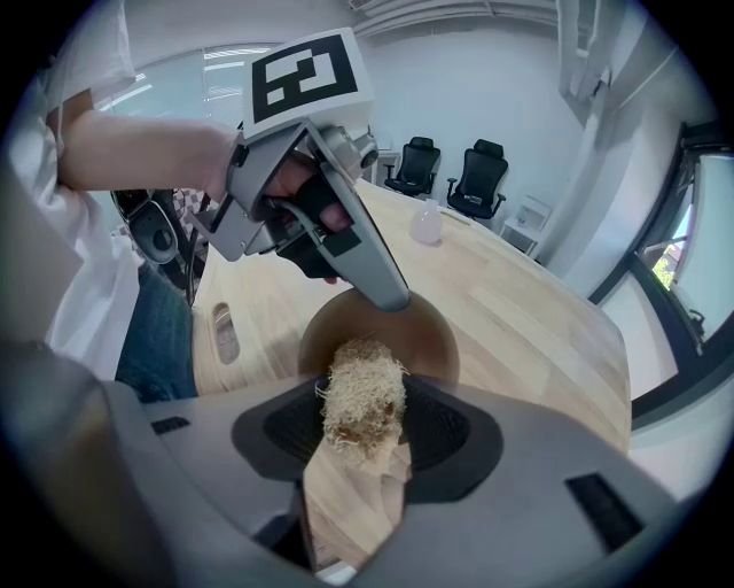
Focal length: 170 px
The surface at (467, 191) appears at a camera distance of 1709 millimeters.
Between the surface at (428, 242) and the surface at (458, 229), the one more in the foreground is the surface at (428, 242).
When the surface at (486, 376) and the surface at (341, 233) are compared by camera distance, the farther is the surface at (486, 376).
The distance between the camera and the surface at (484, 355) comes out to 203 millimeters.
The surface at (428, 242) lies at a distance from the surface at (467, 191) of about 1981 millimeters.
